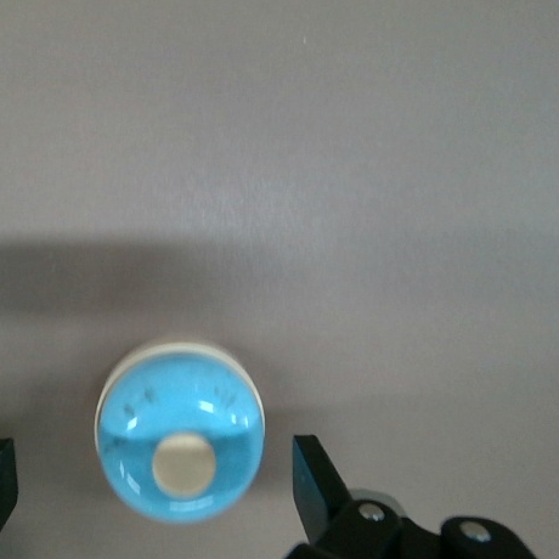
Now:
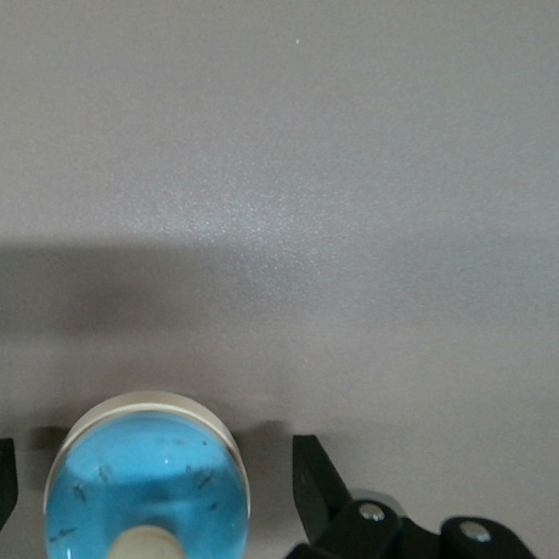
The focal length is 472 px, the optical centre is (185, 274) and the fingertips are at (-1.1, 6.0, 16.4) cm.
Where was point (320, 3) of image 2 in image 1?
[324, 5]
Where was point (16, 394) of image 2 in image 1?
[54, 363]
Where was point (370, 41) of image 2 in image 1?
[368, 40]
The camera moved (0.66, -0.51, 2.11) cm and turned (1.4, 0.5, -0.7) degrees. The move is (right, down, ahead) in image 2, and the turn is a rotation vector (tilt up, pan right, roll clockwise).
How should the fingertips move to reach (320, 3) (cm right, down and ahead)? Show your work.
Match in image 1: (324, 5)
Lens distortion: small
With the camera's turn undone = (324, 5) rotated by (-1.4, -0.5, 0.7) degrees = (321, 22)
Parallax in y = 22 - 3 = 19 px
Pixels from centre = 22 - 274 = -252 px
Depth = (focal length * move down - pixels from centre * move ahead) / parallax = (472 * (-0.51) - (-252) * 2.11) / 19 = (-240.72 - (-531.72)) / 19 = 291 / 19 = 15.3 cm
Right of the camera = (x - centre x) * depth / focal length = (320 - 185) * 15.3 / 472 = 4.4 cm
Down from the camera = (y - centre y) * depth / focal length = (3 - 274) * 15.3 / 472 = -8.8 cm
From the fingertips = (right, down, depth) - fingertips = (4.4, -8.8, 15.3) - (-1.1, 6.0, 16.4) = (5.5, -14.8, -1.1) cm
Between the fingers? no
